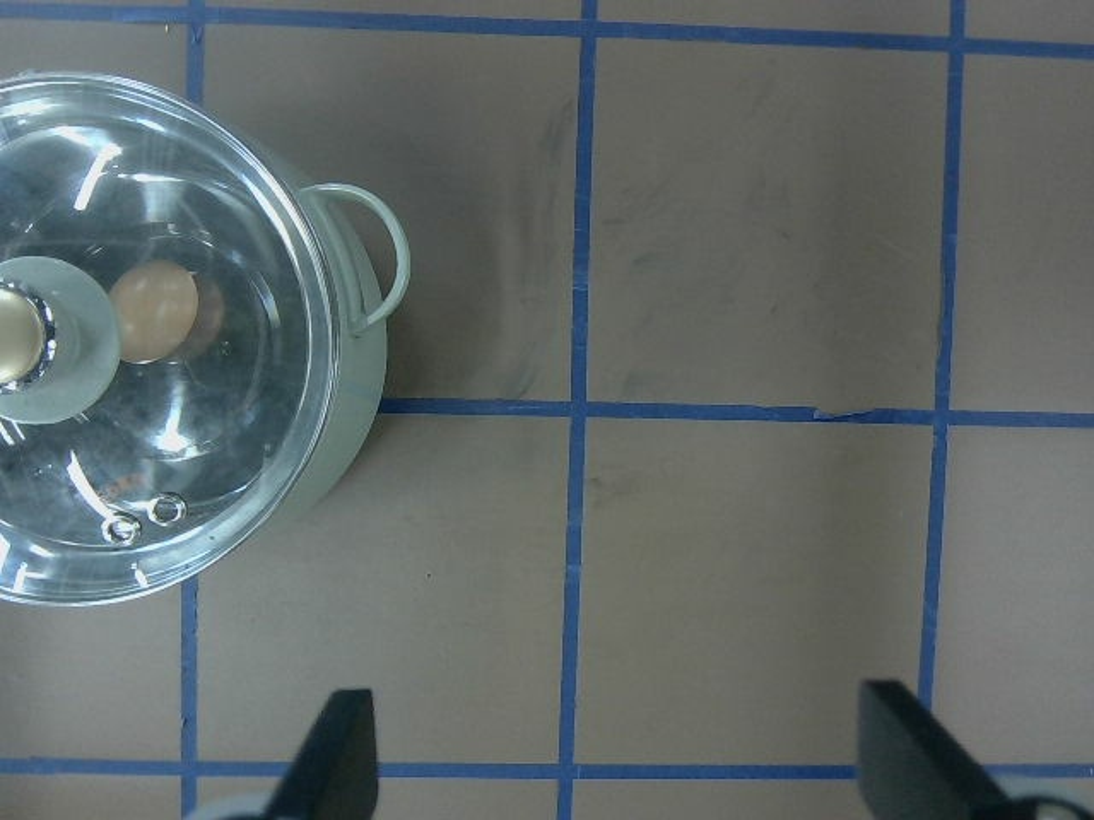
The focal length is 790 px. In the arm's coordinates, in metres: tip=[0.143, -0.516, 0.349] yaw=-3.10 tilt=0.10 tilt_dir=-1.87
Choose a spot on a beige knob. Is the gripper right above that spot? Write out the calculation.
Beige knob: pixel (21, 323)
Where the gripper would land: (555, 499)
Error right in the picture ≈ -0.210 m
Error up in the picture ≈ 0.095 m
Picture right, in the arm's axes = (cos(yaw), sin(yaw)) = (cos(-3.10), sin(-3.10)) = (-0.999, -0.042)
Picture up, in the arm's axes = (-sin(yaw), cos(yaw)) = (0.042, -0.999)
Move = error right · picture right + error up · picture up = -0.210 · (-0.999, -0.042) + 0.095 · (0.042, -0.999) = (0.214, -0.086) m
New position = tip + move = (0.143, -0.516) + (0.214, -0.086) = (0.357, -0.602) m
Distance to move = √(0.214² + (-0.086)²) = 0.231 m
Lined up (within 0.02 m)? 0.231 ≥ 0.02, so no
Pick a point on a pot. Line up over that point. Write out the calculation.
Pot: pixel (195, 311)
Where the gripper would land: (555, 499)
Error right in the picture ≈ -0.194 m
Error up in the picture ≈ 0.114 m
Picture right, in the arm's axes = (cos(yaw), sin(yaw)) = (cos(-3.10), sin(-3.10)) = (-0.999, -0.042)
Picture up, in the arm's axes = (-sin(yaw), cos(yaw)) = (0.042, -0.999)
Move = error right · picture right + error up · picture up = -0.194 · (-0.999, -0.042) + 0.114 · (0.042, -0.999) = (0.199, -0.106) m
New position = tip + move = (0.143, -0.516) + (0.199, -0.106) = (0.342, -0.622) m
Distance to move = √(0.199² + (-0.106)²) = 0.225 m
Lined up to begin with (within 0.02 m)? 0.225 ≥ 0.02, so no
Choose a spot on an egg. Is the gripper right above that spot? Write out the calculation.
Egg: pixel (154, 298)
Where the gripper would land: (555, 499)
Error right in the picture ≈ -0.212 m
Error up in the picture ≈ 0.121 m
Picture right, in the arm's axes = (cos(yaw), sin(yaw)) = (cos(-3.10), sin(-3.10)) = (-0.999, -0.042)
Picture up, in the arm's axes = (-sin(yaw), cos(yaw)) = (0.042, -0.999)
Move = error right · picture right + error up · picture up = -0.212 · (-0.999, -0.042) + 0.121 · (0.042, -0.999) = (0.217, -0.112) m
New position = tip + move = (0.143, -0.516) + (0.217, -0.112) = (0.360, -0.628) m
Distance to move = √(0.217² + (-0.112)²) = 0.244 m
Lined up (within 0.02 m)? 0.244 ≥ 0.02, so no
